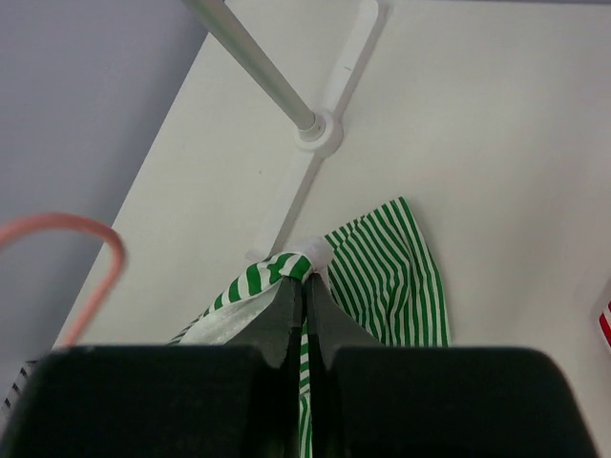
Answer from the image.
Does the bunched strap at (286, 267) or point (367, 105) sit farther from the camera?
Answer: point (367, 105)
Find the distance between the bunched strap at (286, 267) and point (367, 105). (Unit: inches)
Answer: around 14.5 inches
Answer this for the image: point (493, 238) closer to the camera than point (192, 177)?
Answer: yep
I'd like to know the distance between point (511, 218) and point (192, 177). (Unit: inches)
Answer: around 17.0 inches
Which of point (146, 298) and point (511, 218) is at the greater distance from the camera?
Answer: point (146, 298)
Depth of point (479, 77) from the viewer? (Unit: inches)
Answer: around 15.8 inches
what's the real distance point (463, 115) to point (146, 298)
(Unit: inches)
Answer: around 19.1 inches
